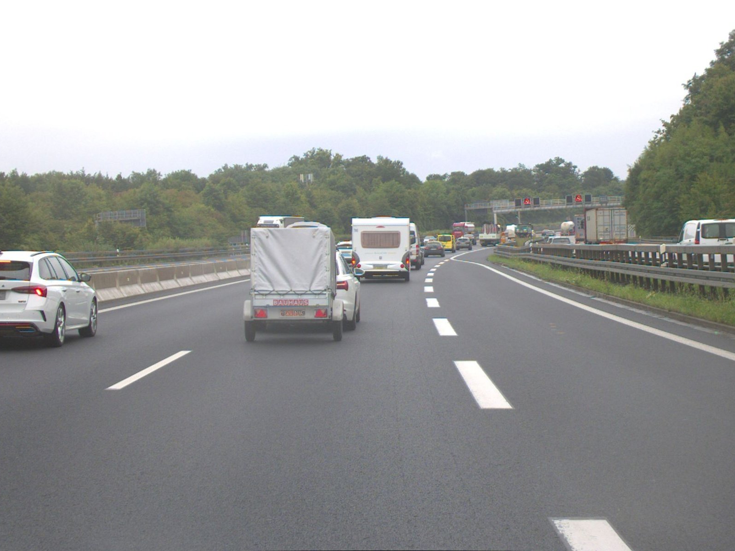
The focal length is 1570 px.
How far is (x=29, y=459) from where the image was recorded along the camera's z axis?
11.2m

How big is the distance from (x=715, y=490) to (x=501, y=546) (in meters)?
2.41

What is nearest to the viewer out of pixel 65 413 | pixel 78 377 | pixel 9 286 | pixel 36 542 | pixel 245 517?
pixel 36 542

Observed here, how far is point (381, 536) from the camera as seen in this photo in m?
8.32

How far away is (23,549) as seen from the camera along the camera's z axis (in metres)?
7.94

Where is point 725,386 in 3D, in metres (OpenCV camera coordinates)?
(3.87, 1.19, 16.97)

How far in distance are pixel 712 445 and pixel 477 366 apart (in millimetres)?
7753

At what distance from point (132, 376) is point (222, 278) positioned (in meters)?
44.4

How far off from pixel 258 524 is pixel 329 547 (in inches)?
33.0

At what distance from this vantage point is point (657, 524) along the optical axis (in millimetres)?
8558

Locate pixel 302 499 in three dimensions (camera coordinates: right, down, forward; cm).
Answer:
(-40, 135, 958)

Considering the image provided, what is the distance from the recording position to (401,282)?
61.3 meters

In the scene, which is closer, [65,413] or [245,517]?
[245,517]

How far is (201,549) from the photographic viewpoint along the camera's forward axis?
7936 millimetres

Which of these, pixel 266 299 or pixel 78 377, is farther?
pixel 266 299

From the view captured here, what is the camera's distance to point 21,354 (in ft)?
73.1

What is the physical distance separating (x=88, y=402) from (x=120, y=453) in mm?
3965

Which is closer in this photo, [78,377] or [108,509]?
[108,509]

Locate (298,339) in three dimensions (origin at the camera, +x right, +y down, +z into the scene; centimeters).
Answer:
(-104, 95, 2382)

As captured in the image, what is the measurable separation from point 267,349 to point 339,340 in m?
1.74

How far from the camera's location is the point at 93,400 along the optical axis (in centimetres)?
1541

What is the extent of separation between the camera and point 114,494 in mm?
9642

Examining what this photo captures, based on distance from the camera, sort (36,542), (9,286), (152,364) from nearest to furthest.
1. (36,542)
2. (152,364)
3. (9,286)
